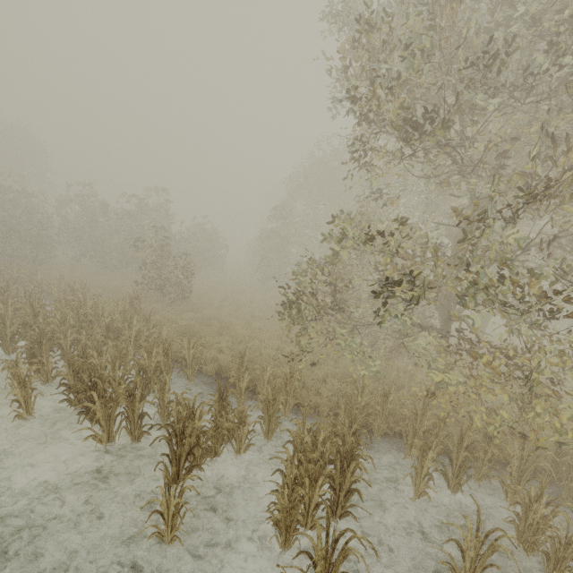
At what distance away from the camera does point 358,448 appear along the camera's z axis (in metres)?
5.37

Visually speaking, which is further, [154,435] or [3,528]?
[154,435]

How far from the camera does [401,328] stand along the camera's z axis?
339 inches

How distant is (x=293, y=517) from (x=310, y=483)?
0.56 m

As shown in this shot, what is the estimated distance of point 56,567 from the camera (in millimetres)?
4414

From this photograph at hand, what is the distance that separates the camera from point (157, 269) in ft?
55.4

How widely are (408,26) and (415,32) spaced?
16.1 inches

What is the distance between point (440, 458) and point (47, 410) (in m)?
10.5

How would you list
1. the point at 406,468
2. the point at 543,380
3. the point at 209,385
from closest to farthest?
the point at 406,468 < the point at 209,385 < the point at 543,380

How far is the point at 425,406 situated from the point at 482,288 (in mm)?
3674

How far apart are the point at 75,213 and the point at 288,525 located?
28466mm

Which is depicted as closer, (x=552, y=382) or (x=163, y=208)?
(x=552, y=382)

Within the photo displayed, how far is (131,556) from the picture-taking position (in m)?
4.65

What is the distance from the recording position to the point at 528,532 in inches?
206

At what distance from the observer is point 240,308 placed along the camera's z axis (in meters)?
17.6

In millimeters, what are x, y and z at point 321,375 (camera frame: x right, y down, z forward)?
(1279, 3221, 10359)

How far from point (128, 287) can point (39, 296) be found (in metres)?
6.56

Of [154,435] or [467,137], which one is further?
[154,435]

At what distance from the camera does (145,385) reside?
804cm

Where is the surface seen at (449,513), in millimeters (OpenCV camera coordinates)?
(3413, 4741, 5984)

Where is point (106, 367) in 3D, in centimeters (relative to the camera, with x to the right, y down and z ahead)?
(-531, 238, 843)

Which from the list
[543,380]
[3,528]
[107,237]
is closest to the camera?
[3,528]

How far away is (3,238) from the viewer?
20.8 metres
